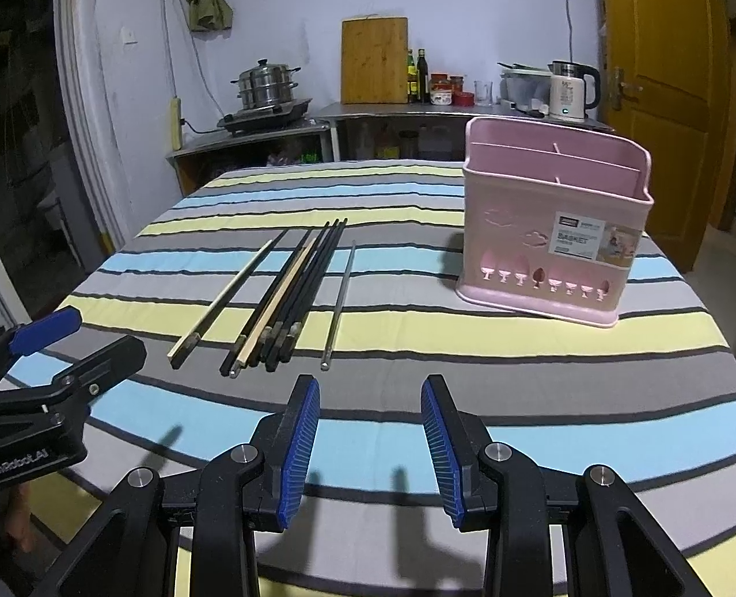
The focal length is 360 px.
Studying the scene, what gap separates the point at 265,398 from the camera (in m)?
0.221

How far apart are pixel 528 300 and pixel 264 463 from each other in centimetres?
24.8

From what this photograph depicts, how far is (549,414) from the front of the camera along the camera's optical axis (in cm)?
18.7

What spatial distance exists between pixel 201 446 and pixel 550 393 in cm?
22.3

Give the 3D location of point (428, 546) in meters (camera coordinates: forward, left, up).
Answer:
(0.136, -0.029, -0.117)

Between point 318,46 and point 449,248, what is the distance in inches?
62.42

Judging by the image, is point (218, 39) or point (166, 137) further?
point (218, 39)

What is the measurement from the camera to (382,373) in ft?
0.752

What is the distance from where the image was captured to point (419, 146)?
4.964ft

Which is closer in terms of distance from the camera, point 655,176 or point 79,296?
point 79,296

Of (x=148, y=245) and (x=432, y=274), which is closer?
(x=432, y=274)

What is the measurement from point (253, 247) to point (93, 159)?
1.186m

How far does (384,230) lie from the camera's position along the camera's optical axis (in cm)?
39.8

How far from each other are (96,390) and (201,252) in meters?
0.314

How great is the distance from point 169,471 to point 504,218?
0.283 meters

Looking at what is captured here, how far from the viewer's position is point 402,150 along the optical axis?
1.540 meters

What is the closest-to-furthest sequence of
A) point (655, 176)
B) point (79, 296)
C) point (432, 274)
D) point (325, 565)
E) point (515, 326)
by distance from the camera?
point (325, 565), point (515, 326), point (432, 274), point (79, 296), point (655, 176)

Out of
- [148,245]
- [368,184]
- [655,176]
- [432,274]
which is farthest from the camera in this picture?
[655,176]

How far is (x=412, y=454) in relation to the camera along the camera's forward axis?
0.179 meters

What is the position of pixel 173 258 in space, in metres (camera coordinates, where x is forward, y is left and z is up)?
(0.400, 0.247, 0.051)

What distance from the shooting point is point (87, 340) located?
28.1cm

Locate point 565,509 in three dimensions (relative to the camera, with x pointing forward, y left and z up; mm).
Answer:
(61, -45, -48)

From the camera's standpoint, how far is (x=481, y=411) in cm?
19.7
